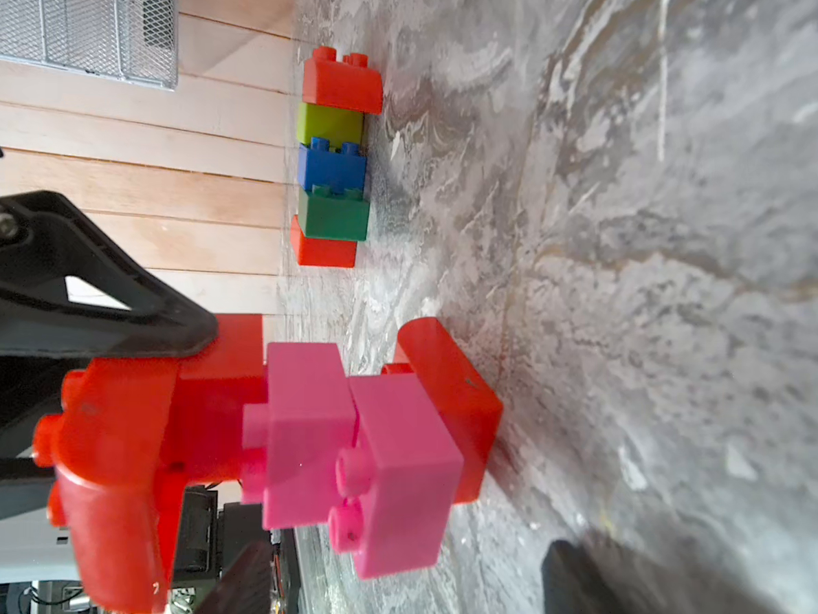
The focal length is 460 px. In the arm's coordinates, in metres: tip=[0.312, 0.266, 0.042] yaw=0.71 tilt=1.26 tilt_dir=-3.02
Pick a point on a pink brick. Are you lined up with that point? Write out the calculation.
Pink brick: at (397, 474)
Spot straight below the gripper: (538, 548)
Offset right in the picture ≈ -0.001 m
Offset up in the picture ≈ 0.018 m
Picture right, in the arm's axes = (cos(yaw), sin(yaw)) = (cos(0.71), sin(0.71)) = (0.758, 0.652)
Picture up, in the arm's axes = (-sin(yaw), cos(yaw)) = (-0.652, 0.758)
Move = offset right × picture right + offset up × picture up = -0.001 × (0.758, 0.652) + 0.018 × (-0.652, 0.758) = (-0.012, 0.013) m
New position = tip + move = (0.312, 0.266) + (-0.012, 0.013) = (0.300, 0.279) m
Distance to move = √((-0.012)² + 0.013²) = 0.018 m
Lined up (within 0.02 m)? 0.018 < 0.02, so yes
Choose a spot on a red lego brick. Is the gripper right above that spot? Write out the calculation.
Red lego brick: at (342, 84)
Spot straight below the gripper: (538, 548)
Offset right in the picture ≈ -0.114 m
Offset up in the picture ≈ 0.159 m
Picture right, in the arm's axes = (cos(yaw), sin(yaw)) = (cos(0.71), sin(0.71)) = (0.758, 0.652)
Picture up, in the arm's axes = (-sin(yaw), cos(yaw)) = (-0.652, 0.758)
Move = offset right × picture right + offset up × picture up = -0.114 × (0.758, 0.652) + 0.159 × (-0.652, 0.758) = (-0.190, 0.046) m
New position = tip + move = (0.312, 0.266) + (-0.190, 0.046) = (0.122, 0.312) m
Distance to move = √((-0.190)² + 0.046²) = 0.195 m
Lined up (within 0.02 m)? 0.195 ≥ 0.02, so no
